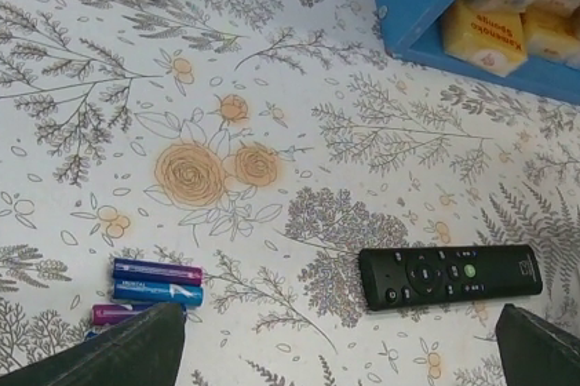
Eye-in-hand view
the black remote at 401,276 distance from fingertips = 19 centimeters
